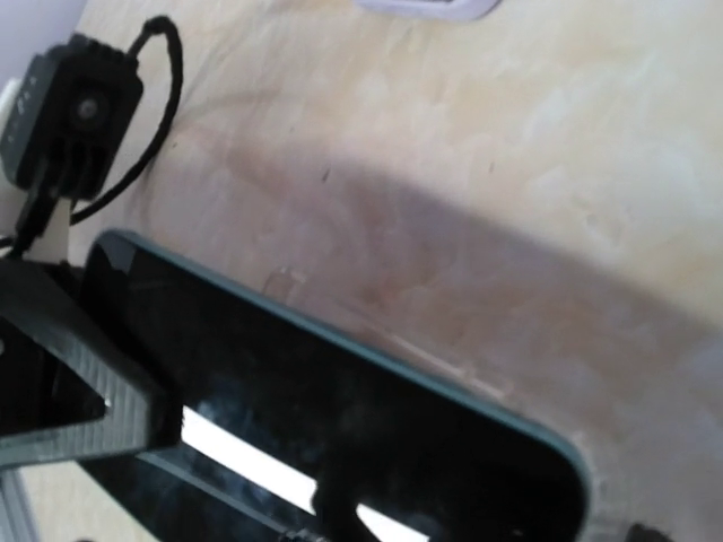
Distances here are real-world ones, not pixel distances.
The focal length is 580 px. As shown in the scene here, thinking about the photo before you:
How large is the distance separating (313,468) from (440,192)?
0.097m

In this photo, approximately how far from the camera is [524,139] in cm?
16.0

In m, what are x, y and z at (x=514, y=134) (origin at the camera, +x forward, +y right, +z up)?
(0.163, 0.046, 0.040)

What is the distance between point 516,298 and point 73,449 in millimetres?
125

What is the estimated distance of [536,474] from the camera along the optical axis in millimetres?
89

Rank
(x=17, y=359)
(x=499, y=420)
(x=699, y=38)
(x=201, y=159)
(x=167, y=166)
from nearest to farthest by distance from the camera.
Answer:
(x=499, y=420), (x=699, y=38), (x=17, y=359), (x=201, y=159), (x=167, y=166)

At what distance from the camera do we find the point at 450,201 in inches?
6.83

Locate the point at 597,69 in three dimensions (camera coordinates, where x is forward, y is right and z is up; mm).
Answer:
(148, 67, 56)

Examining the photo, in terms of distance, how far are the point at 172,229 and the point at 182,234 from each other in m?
0.013

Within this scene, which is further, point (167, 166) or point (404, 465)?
point (167, 166)

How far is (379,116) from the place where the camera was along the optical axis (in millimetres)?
205

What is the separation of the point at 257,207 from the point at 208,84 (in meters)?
0.108

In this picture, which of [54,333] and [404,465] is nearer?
[404,465]

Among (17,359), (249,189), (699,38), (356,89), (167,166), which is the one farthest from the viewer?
(167,166)

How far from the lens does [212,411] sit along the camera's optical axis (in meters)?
0.129

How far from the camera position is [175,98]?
12.90 inches

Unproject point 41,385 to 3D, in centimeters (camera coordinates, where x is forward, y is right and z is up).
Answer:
(16.5, -9.8, -3.6)

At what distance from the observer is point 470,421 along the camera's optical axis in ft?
0.317

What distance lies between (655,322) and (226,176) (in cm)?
20.5

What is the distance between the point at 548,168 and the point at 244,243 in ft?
0.456

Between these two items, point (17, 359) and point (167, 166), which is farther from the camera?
point (167, 166)

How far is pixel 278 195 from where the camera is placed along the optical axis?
23.7 cm

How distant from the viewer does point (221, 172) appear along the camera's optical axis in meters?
0.274
